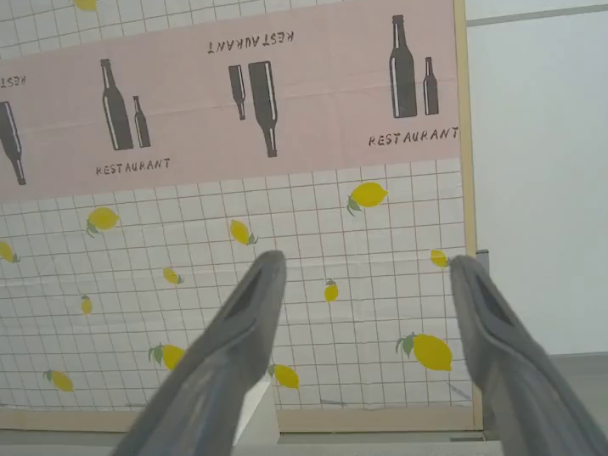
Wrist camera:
The depth of the spot at x=369, y=25 is 78.6 centimeters.
The depth of the spot at x=117, y=205 is 98.5 centimeters.
The depth of the spot at x=53, y=375 is 115.0 centimeters.
The depth of the spot at x=251, y=127 is 87.7 centimeters.
The depth of the spot at x=206, y=40 is 86.1 centimeters.
The depth of the spot at x=457, y=117 is 77.9 centimeters.
The real-world distance between the spot at x=457, y=117 and the spot at x=251, y=127 is approximately 41.1 centimeters.
